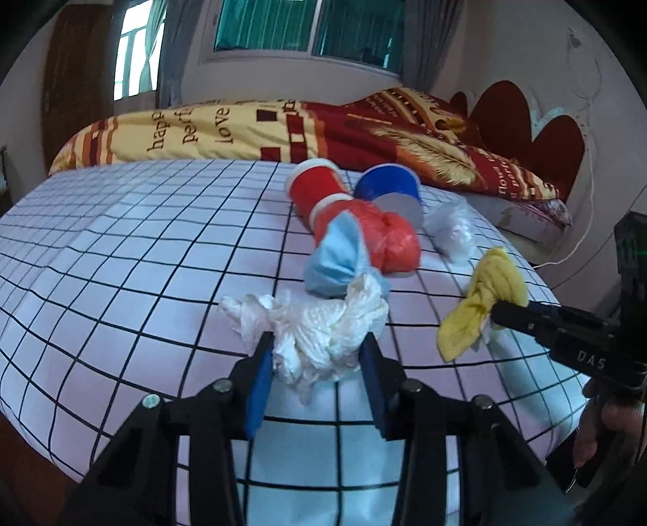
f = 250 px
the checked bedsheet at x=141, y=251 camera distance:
20.3 cm
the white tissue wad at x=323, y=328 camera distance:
10.7 cm
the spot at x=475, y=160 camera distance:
53.2 cm
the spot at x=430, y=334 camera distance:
17.6 cm
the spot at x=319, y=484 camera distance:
9.0 cm
